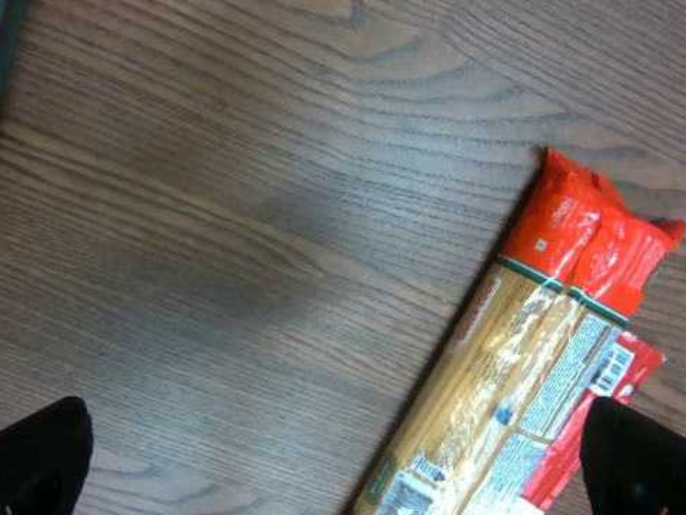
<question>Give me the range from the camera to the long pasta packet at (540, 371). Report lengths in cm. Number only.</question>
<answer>25.7</answer>
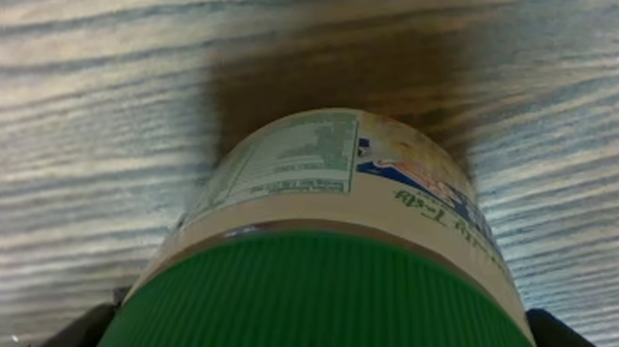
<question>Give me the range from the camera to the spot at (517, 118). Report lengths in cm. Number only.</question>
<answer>12.4</answer>
